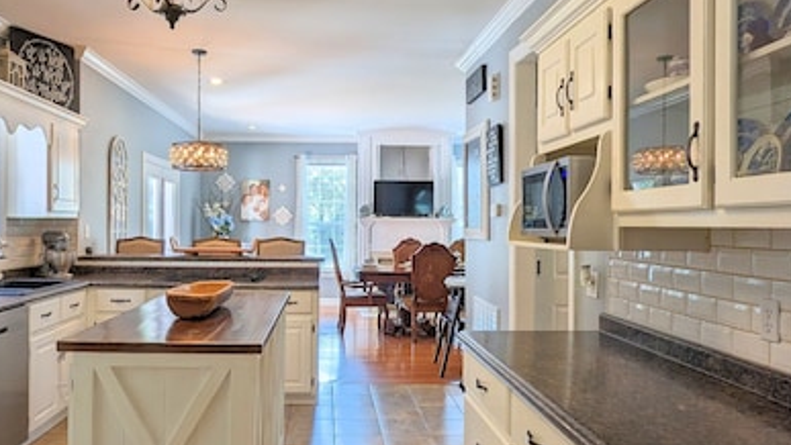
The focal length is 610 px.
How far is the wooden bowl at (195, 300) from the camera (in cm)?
243.0
